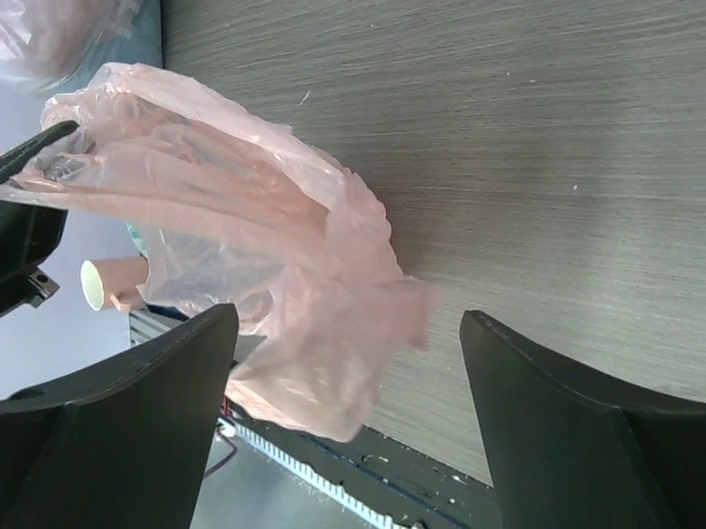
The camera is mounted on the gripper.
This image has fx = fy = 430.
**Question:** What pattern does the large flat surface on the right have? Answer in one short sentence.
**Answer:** It has a fine, streaky grain like wood.

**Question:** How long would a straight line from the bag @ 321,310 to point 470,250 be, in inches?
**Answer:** The real-world distance between the bag @ 321,310 and point 470,250 is approximately 8.1 inches.

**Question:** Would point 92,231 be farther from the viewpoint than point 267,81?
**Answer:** Yes.

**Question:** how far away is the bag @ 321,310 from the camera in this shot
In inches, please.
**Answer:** Relative to the camera, the bag @ 321,310 sits at a depth of 9.3 inches.

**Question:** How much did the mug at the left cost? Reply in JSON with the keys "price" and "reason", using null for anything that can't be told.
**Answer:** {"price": null, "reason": "The photo doesn't show what the mug cost."}

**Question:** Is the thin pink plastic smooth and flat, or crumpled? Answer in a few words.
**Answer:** Crumpled and wrinkled

